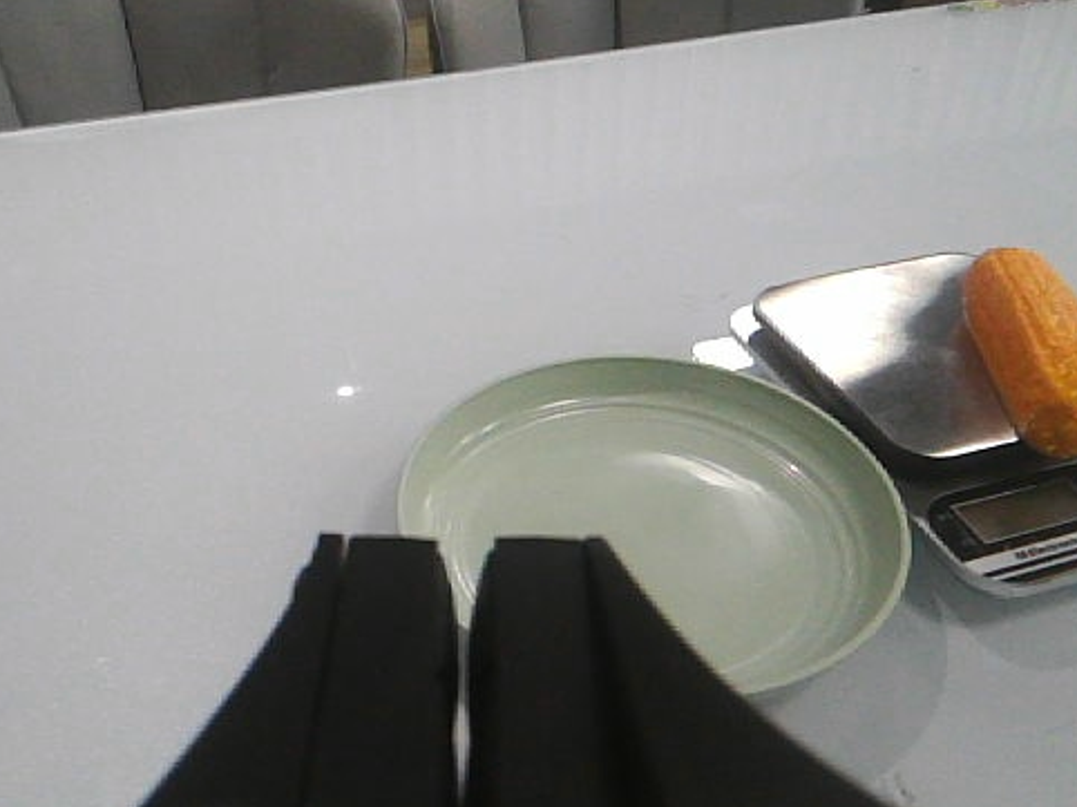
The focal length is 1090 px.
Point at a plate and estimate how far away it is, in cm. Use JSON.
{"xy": [745, 510], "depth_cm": 46.1}
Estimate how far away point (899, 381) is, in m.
0.48
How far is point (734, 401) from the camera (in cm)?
50.2
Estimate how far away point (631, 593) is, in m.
0.10
